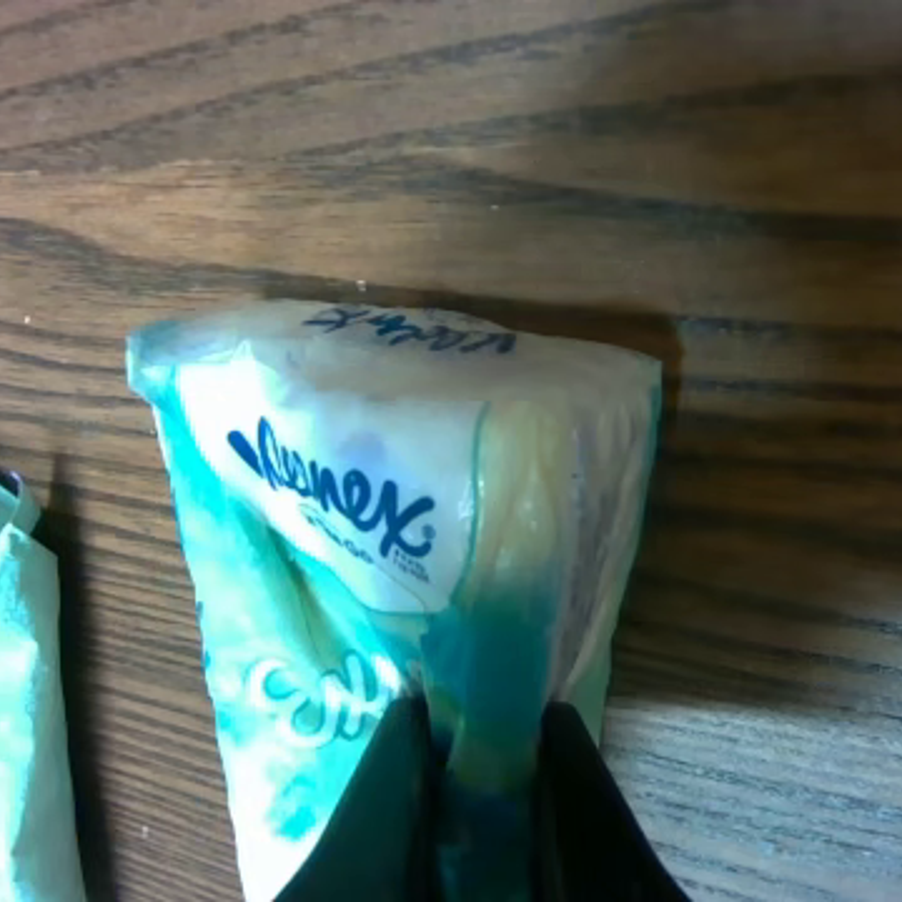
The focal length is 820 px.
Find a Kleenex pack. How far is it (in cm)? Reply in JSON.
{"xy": [407, 447], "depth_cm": 6.6}
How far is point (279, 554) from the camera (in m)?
0.086
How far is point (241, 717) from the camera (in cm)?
9.8
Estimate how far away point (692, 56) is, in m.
0.074
